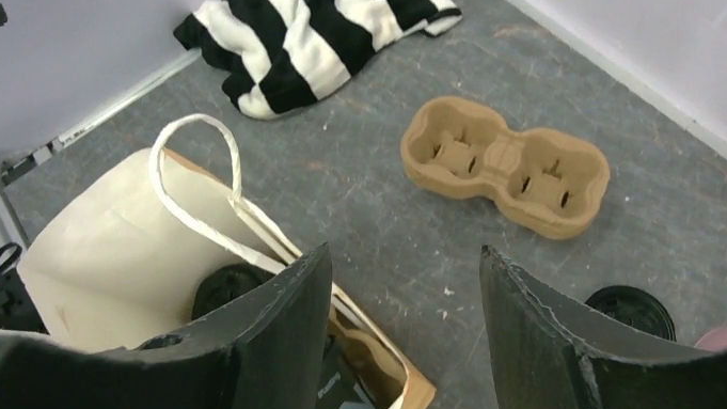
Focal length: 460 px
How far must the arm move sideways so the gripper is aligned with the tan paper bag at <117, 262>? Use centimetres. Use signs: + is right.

-19.9

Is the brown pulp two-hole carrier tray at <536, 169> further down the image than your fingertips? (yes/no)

No.

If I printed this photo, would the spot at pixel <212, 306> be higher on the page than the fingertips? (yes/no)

No.

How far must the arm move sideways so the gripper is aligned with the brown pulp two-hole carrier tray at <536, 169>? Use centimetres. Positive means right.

14.2

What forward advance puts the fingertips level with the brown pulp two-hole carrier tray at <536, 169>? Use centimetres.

27.1

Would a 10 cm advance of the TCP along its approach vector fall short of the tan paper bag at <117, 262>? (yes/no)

No.

